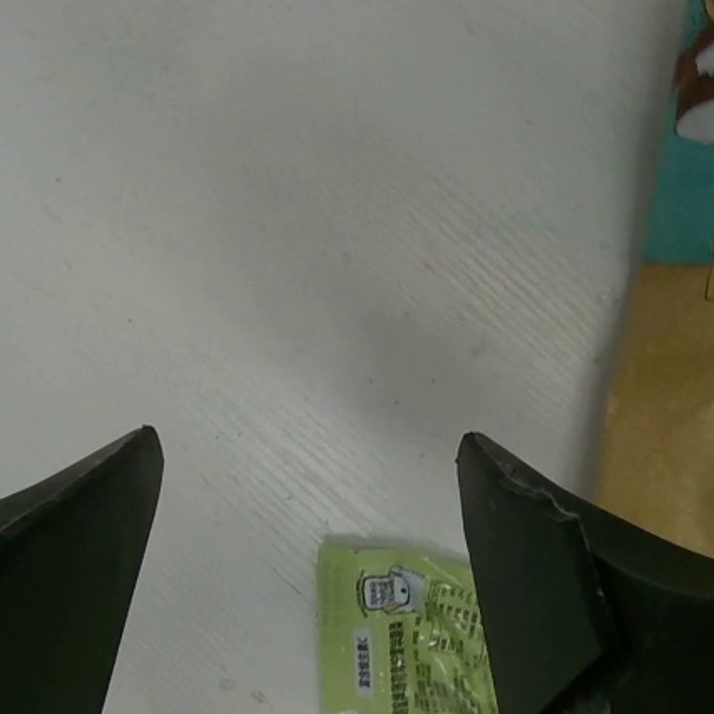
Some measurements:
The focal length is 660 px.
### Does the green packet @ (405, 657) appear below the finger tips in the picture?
Yes.

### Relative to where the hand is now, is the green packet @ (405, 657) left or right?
Right.

